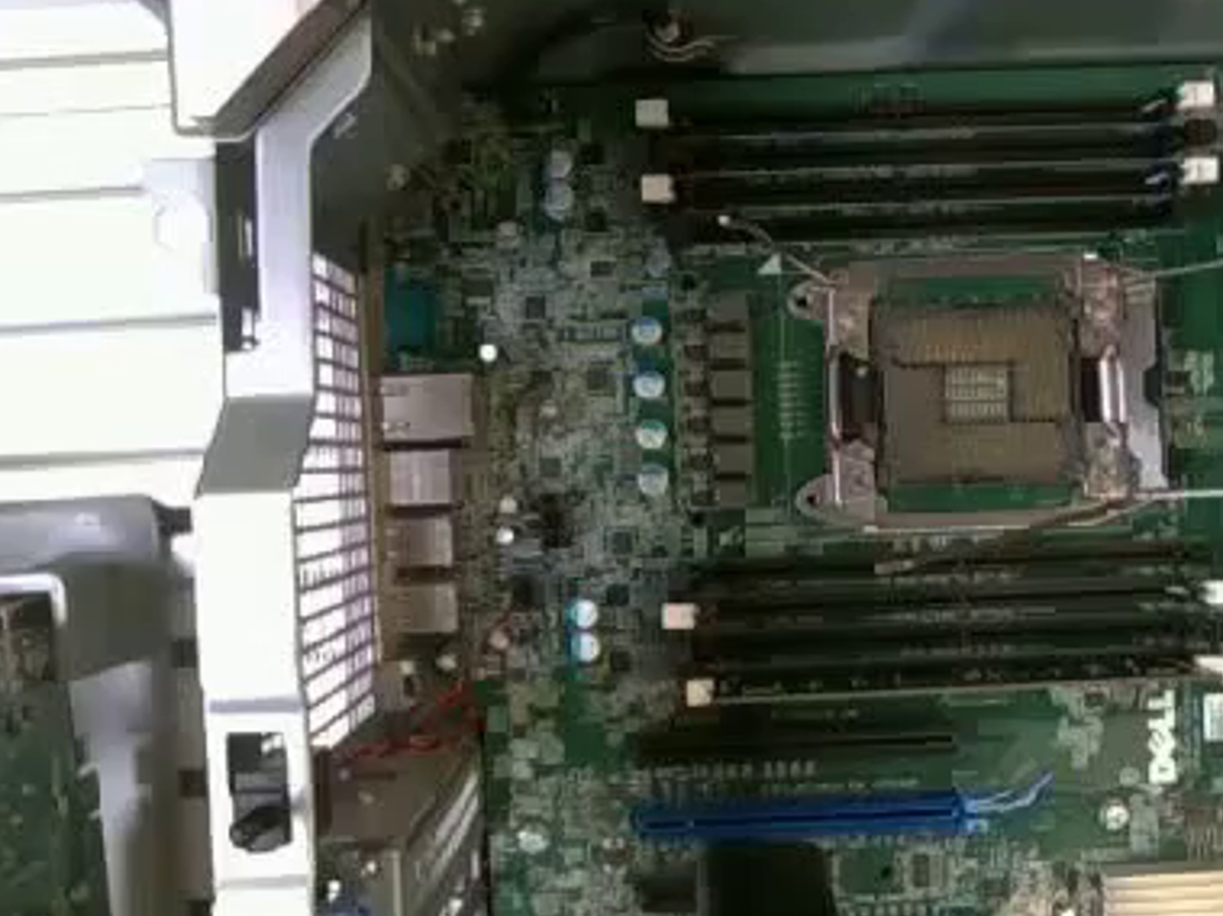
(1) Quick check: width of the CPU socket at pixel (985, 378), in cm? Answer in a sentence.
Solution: A gripper closing on the CPU socket at pixel (985, 378) needs an opening of about 8.6 centimetres.
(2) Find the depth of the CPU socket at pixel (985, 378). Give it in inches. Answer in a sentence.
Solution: The z-distance from the camera to the CPU socket at pixel (985, 378) is 13.9 inches.
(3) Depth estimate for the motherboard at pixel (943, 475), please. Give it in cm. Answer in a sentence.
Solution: The camera sees the motherboard at pixel (943, 475) at a depth of 35.2 centimetres.
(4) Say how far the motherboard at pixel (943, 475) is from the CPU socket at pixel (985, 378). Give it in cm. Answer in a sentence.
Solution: The motherboard at pixel (943, 475) and the CPU socket at pixel (985, 378) sit about 2.9 centimetres from each other.
